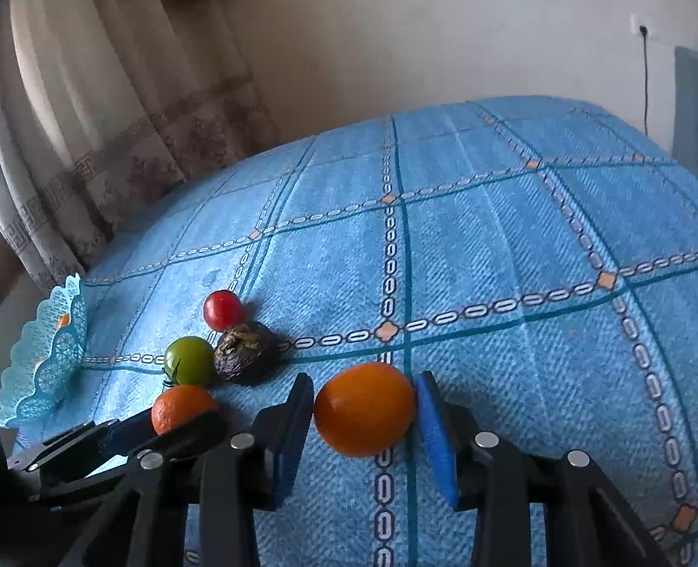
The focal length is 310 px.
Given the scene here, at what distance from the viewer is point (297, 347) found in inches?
6.95

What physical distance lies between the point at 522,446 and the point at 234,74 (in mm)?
1209

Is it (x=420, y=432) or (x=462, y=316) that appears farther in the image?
(x=462, y=316)

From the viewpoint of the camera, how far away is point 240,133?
981 millimetres

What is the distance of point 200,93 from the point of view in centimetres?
64.3

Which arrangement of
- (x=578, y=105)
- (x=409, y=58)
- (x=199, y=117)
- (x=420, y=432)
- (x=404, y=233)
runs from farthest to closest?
(x=409, y=58), (x=199, y=117), (x=578, y=105), (x=404, y=233), (x=420, y=432)

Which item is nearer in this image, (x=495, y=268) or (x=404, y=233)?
(x=495, y=268)

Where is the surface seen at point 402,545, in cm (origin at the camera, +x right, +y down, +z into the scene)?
(1.9, 10.0, 8.8)

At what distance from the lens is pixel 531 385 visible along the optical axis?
11.5 cm

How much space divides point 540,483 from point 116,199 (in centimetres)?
67.9

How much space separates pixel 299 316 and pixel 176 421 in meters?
0.098

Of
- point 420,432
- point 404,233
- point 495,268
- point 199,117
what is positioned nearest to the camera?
point 420,432

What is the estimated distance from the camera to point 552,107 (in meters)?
0.302

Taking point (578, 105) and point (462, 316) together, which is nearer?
point (462, 316)

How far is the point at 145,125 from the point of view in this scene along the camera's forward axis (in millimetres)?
516

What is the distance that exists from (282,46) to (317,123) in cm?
33.1

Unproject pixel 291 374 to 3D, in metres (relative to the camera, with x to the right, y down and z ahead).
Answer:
(-0.032, 0.049, 0.165)

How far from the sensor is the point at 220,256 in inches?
11.08

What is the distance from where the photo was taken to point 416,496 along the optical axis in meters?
0.102

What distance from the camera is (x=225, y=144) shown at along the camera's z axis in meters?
0.753

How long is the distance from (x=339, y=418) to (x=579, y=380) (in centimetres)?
10.4

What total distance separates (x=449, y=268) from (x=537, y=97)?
15.75 inches

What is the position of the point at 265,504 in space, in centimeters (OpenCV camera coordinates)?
(-2.1, 5.3, 6.1)
